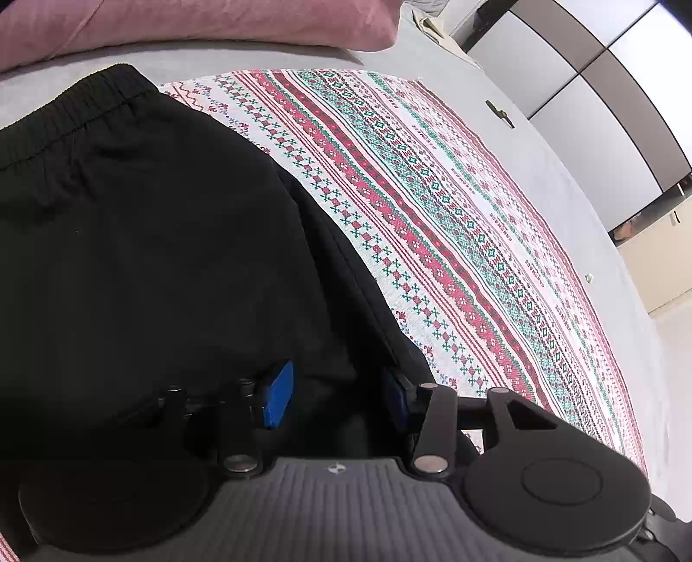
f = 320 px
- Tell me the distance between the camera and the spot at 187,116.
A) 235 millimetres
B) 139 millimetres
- B
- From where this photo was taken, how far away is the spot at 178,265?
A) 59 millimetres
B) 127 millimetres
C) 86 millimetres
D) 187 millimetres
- B
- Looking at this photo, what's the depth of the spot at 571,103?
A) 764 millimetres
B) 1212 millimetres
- B
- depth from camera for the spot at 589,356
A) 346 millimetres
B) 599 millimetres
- A
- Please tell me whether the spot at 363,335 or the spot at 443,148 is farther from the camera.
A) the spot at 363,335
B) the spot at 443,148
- B
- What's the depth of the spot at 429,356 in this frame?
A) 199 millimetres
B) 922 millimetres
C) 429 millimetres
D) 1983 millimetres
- A
